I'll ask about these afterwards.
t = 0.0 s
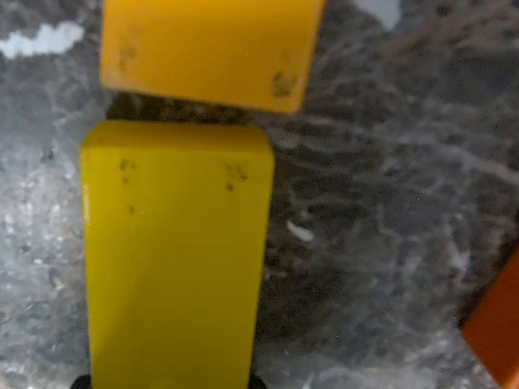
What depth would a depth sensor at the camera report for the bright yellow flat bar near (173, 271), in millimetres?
Approx. 70 mm
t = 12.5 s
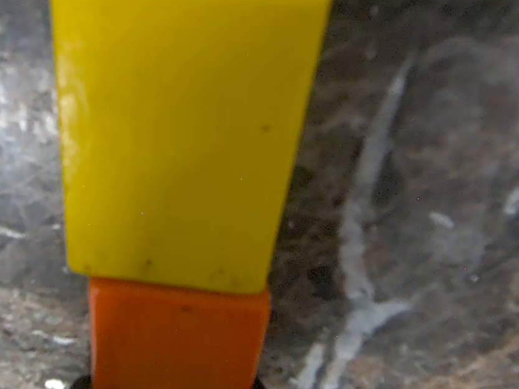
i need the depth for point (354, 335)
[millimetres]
Approx. 94 mm
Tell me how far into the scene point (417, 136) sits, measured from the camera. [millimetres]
Approx. 70 mm
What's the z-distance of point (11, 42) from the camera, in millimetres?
Approx. 54 mm
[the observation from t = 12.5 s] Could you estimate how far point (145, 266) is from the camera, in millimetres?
Approx. 60 mm
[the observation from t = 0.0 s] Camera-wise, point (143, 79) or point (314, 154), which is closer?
Point (143, 79)
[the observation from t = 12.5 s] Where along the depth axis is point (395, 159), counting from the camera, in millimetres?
Approx. 72 mm
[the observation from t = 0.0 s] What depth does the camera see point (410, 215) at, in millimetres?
Approx. 89 mm
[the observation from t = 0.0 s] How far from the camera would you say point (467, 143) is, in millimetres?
Approx. 84 mm
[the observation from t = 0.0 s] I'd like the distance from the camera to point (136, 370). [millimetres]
Approx. 78 mm
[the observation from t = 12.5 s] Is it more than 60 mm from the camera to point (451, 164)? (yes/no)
Yes
